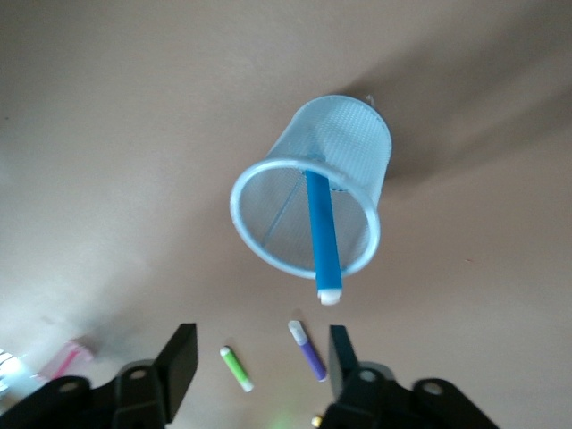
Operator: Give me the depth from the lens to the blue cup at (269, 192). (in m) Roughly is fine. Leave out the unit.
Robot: 0.24
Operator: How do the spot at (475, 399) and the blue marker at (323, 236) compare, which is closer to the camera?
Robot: blue marker at (323, 236)
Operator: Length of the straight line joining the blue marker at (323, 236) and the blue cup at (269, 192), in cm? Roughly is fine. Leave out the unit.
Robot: 5
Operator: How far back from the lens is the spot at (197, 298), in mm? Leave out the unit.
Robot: 506
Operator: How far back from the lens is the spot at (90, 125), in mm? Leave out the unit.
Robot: 350
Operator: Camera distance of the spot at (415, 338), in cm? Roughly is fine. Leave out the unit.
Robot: 39
